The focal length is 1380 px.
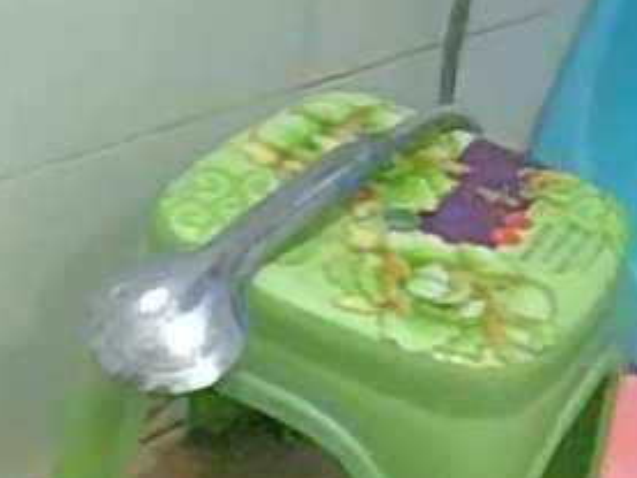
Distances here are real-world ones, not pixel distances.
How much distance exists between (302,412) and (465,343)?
0.318 feet

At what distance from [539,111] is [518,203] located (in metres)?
0.480

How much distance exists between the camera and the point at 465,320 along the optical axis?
70.5cm

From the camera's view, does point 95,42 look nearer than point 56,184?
No

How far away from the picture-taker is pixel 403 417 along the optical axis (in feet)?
2.286

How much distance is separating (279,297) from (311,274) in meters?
0.034

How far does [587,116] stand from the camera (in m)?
1.243

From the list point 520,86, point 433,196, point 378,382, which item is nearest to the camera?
point 378,382

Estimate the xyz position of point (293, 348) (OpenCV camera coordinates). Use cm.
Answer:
(-1.3, 5.5, 69.8)

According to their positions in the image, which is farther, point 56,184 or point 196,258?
point 56,184

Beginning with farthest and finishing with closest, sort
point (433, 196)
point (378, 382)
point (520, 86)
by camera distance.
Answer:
point (520, 86), point (433, 196), point (378, 382)

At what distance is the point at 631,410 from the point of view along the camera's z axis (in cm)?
117.9

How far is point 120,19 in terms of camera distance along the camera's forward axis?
125.9 centimetres

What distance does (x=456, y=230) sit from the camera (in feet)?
2.590

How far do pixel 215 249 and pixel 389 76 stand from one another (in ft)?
1.374

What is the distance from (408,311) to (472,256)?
2.98 inches

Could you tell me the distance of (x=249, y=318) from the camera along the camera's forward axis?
2.296 ft

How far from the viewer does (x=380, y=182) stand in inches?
31.48

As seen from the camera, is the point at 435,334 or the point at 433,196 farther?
the point at 433,196

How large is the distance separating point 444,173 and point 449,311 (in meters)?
0.143

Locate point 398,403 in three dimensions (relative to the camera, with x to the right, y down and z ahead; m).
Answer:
(0.040, 0.083, 0.694)

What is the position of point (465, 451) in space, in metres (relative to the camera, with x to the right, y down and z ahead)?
(0.074, 0.108, 0.701)

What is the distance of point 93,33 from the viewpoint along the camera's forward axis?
1.257 m
